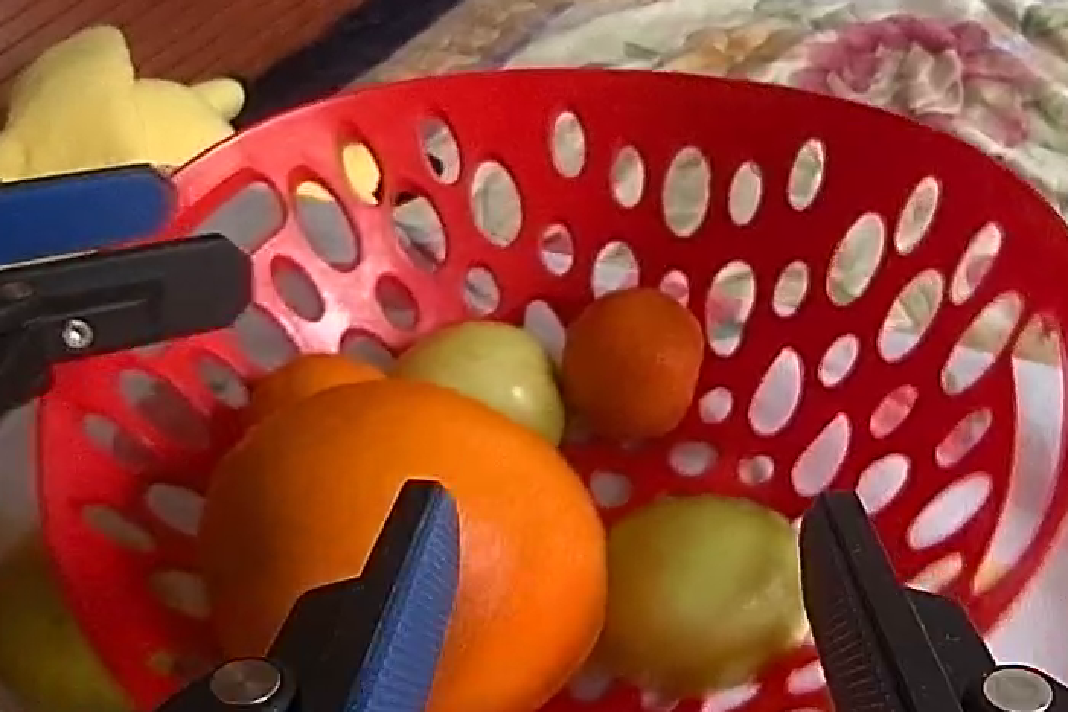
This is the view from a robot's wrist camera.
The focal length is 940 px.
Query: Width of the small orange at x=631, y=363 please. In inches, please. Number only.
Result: 1.6
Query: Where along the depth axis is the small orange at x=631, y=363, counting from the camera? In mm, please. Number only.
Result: 269
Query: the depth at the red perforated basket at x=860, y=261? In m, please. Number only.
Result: 0.260
